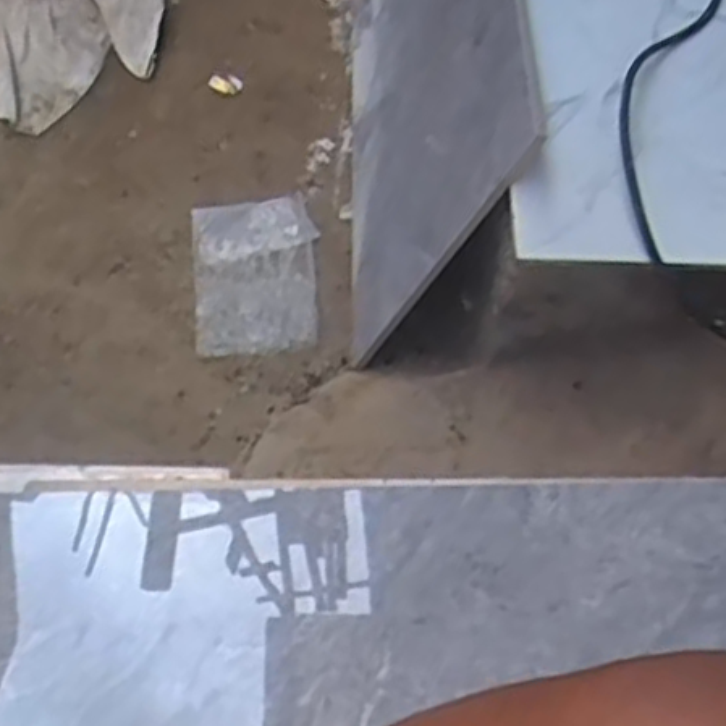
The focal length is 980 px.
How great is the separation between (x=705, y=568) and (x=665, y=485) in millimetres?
51

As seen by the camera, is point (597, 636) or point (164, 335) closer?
point (597, 636)

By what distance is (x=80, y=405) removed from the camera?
850mm

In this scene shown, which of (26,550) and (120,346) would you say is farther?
(120,346)

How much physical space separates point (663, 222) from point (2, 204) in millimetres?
644

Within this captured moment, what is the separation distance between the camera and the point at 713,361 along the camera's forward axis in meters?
0.680

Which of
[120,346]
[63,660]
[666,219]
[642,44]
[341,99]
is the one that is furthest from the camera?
[341,99]

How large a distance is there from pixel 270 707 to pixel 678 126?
1.580ft

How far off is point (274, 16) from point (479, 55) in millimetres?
469

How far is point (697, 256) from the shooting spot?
2.097 ft

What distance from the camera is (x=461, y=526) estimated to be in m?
0.554

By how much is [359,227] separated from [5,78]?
0.409 meters

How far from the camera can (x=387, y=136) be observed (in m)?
0.910

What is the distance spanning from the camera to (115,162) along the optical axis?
99.7 cm

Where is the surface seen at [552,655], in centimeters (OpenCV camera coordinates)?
(9.9, 15.2, 52.1)

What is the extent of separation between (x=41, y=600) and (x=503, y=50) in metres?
0.483

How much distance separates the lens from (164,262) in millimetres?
935

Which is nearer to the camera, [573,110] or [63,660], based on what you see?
[63,660]

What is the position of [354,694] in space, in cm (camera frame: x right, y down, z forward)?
(-0.4, 16.8, 50.6)

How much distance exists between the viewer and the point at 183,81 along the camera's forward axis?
1.067 m

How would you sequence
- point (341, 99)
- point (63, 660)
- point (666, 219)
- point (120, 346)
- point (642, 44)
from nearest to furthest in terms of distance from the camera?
point (63, 660) < point (666, 219) < point (642, 44) < point (120, 346) < point (341, 99)

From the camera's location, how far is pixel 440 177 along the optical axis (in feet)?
2.544

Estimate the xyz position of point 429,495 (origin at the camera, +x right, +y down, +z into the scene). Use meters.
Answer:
(0.038, 0.075, 0.564)
